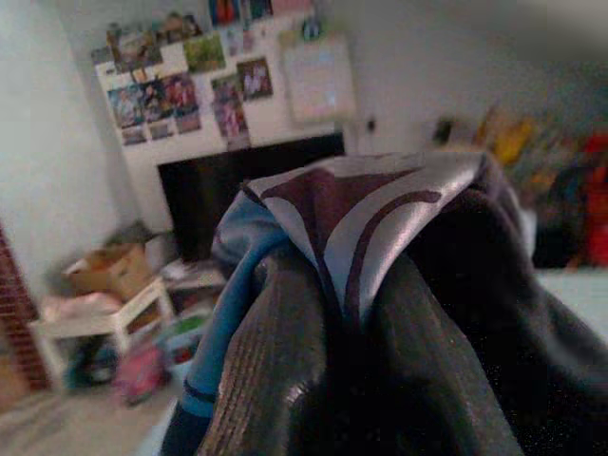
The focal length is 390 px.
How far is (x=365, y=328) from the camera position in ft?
0.21

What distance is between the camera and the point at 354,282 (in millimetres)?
68

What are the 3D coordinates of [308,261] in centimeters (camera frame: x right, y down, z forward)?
(0.1, 0.7, 7.2)

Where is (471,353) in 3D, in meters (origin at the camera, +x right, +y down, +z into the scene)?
(0.027, 0.021, 0.062)

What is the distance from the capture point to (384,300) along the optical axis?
0.07m

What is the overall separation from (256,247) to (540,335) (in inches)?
2.81

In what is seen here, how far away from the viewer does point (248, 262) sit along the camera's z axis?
9.4cm

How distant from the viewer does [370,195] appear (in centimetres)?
8.2

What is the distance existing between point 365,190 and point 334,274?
0.02 m

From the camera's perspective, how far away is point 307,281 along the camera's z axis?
67 mm

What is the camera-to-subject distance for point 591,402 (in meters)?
0.08

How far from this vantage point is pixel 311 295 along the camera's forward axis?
0.214ft

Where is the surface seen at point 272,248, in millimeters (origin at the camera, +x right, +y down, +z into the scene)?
(-7, 6, 89)

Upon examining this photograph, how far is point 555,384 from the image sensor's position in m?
0.09
